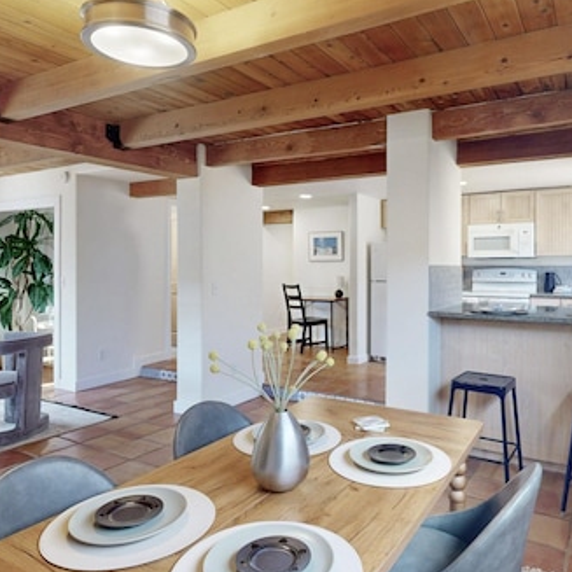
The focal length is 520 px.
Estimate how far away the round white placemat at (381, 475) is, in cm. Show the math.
Edges: (327, 462), (450, 462)
True size: about 36.2 cm
Size in the image = 450 - 327 = 123 px
Distance from the camera = focal length * true size / size in the image = 520 * 36.2 / 123 = 153.0 cm
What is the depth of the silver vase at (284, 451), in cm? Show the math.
Edges: (280, 410), (280, 493)
True size: about 22.7 cm
Size in the image = 493 - 410 = 83 px
Distance from the camera = focal length * true size / size in the image = 520 * 22.7 / 83 = 142.2 cm
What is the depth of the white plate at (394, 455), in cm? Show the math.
Edges: (347, 455), (432, 455)
True size: about 26.4 cm
Size in the image = 432 - 347 = 85 px
Distance from the camera = focal length * true size / size in the image = 520 * 26.4 / 85 = 161.5 cm
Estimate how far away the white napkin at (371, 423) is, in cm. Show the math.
Edges: (353, 423), (390, 424)
True size: about 14.2 cm
Size in the image = sqrt((390 - 353)^2 + (424 - 423)^2) = 37 px
Distance from the camera = focal length * true size / size in the image = 520 * 14.2 / 37 = 199.6 cm
